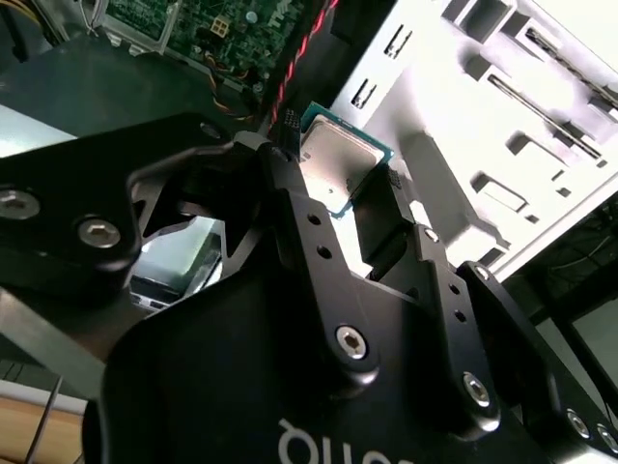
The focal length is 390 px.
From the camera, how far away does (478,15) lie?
0.268 metres

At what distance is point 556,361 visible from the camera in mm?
103

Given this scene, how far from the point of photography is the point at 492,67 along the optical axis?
0.934ft

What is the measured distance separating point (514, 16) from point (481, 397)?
29.6 cm

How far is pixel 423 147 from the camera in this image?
33.3cm

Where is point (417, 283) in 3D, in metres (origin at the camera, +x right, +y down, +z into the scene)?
(0.031, 0.015, 0.106)

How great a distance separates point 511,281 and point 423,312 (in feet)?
5.747

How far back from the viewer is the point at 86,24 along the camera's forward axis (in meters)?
0.279

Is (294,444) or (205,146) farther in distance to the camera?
(205,146)

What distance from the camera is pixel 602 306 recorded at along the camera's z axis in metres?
1.292

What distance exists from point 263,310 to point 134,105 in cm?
19.5

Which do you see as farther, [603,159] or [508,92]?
[603,159]

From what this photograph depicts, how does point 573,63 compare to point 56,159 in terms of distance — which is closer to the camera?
point 56,159

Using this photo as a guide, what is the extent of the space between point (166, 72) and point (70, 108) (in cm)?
10.1

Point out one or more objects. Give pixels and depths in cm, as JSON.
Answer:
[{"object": "cpu", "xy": [333, 157], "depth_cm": 15.0}]

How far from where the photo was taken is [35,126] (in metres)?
0.174

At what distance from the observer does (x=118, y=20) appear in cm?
26.1

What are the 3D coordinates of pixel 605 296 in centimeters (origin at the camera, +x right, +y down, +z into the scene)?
(96.5, 21.2, 122.0)
